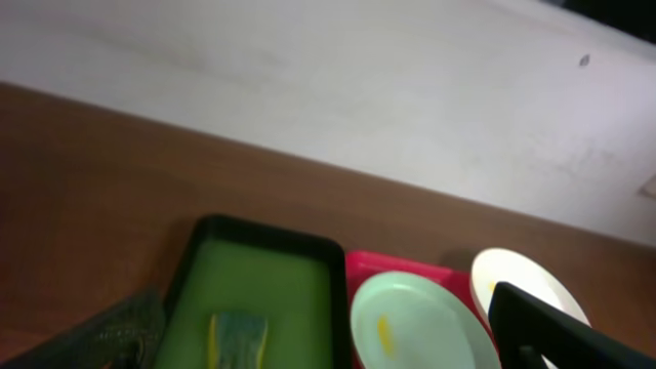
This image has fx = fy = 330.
Question: Where along the depth axis is pixel (607, 178), counting from the camera (cm)? Leave out the unit.
Answer: 73

Question: Where along the depth axis is pixel (211, 101), counting from the camera (cm)? Leave out the unit.
Answer: 60

Question: Where along the depth axis is pixel (270, 331), counting from the camera (cm)? Leave out the unit.
Answer: 35

Question: Where along the depth axis is pixel (35, 294), counting from the camera (cm)? Leave out the unit.
Answer: 31

Question: Where along the depth axis is pixel (443, 87), counting from the camera (cm)? Leave out the unit.
Answer: 60

